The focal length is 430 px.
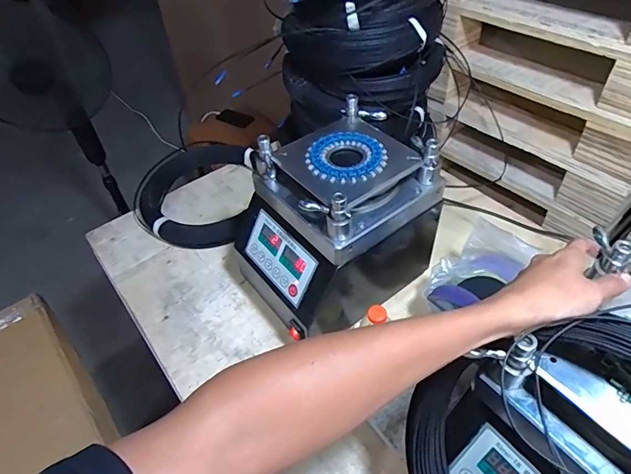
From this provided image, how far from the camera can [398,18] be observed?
0.799 m

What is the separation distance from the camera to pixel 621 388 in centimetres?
37.5

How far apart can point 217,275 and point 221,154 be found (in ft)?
1.186

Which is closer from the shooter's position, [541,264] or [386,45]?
[541,264]

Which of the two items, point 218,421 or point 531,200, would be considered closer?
point 218,421

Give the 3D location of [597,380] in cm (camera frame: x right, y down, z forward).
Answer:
(25.4, 13.0, 38.5)

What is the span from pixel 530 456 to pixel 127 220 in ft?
2.878

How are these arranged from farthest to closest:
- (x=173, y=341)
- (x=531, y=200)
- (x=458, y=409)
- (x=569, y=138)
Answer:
(x=531, y=200)
(x=569, y=138)
(x=173, y=341)
(x=458, y=409)

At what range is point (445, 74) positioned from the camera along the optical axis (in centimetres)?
102.5

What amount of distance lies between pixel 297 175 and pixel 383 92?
33.1 cm

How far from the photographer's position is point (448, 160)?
1.186 m

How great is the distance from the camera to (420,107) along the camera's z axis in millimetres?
960

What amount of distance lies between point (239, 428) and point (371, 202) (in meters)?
0.407

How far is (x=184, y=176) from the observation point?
3.502ft

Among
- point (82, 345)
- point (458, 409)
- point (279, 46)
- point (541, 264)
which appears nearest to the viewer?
point (541, 264)

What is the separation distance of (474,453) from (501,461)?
2.8cm

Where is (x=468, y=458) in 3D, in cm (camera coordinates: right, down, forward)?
(16.6, 24.1, 46.4)

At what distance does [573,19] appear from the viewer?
79.6 cm

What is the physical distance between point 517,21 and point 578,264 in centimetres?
64.0

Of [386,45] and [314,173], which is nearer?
[314,173]

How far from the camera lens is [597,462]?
1.211ft

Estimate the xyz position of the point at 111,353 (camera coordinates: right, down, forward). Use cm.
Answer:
(-77.9, 44.3, 163.1)

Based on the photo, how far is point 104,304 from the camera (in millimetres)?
1542
